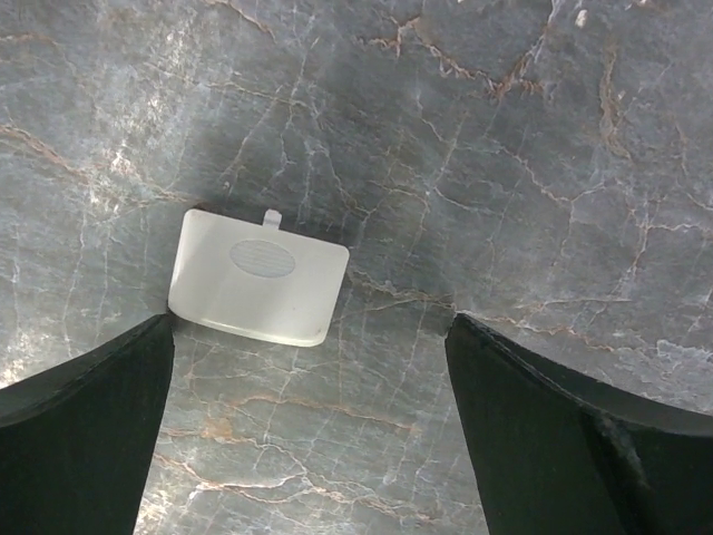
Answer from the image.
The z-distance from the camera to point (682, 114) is 138 millimeters.
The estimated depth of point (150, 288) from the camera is 144 millimeters.
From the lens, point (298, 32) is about 121 millimeters away.
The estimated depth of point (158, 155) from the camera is 129 millimeters.
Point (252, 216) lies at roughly 138 millimeters from the camera.
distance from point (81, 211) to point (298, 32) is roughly 79 millimeters
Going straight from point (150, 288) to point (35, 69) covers 67 millimeters.
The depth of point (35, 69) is 118 millimeters.
